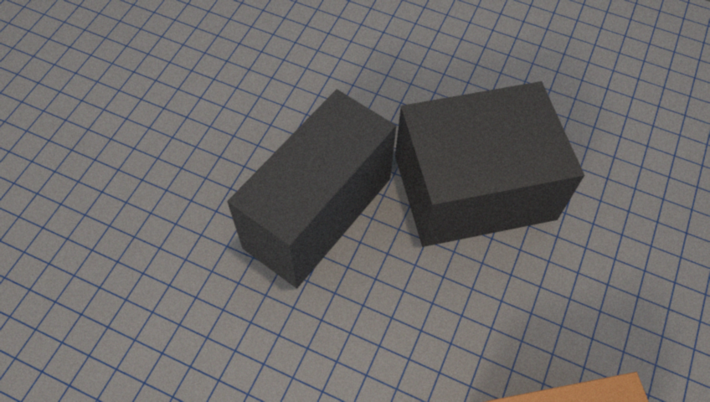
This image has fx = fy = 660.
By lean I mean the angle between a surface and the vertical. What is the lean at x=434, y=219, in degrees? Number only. 0
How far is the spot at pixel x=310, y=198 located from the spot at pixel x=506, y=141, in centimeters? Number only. 11.8
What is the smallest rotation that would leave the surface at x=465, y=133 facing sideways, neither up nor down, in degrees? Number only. 90
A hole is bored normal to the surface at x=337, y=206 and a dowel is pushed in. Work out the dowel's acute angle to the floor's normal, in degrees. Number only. 90
